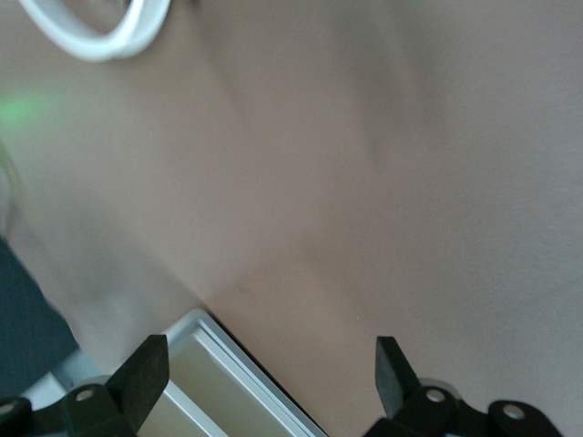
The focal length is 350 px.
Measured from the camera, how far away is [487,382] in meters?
0.288

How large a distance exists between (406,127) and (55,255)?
546mm

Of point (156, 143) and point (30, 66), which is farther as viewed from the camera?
point (30, 66)

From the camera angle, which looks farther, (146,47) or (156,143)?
(156,143)

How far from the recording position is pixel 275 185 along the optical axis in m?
0.286

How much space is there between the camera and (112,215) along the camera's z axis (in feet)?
1.344

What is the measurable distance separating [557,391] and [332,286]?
18.5cm

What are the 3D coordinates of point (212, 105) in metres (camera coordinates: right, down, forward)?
(-0.064, -0.092, 0.275)

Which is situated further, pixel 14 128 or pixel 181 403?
pixel 14 128

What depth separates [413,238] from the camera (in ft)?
0.835

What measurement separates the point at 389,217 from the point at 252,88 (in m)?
0.135

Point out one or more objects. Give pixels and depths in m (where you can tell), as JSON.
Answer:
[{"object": "white ring", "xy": [96, 33]}, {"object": "cabinet", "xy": [219, 391], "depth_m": 0.414}]

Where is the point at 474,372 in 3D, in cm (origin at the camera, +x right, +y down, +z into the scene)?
(14.9, 12.4, 28.9)

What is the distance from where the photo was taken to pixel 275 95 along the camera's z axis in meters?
0.248

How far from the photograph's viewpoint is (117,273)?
471 mm

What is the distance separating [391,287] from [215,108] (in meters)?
0.199

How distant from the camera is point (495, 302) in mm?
251

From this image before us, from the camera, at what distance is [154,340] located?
0.464ft
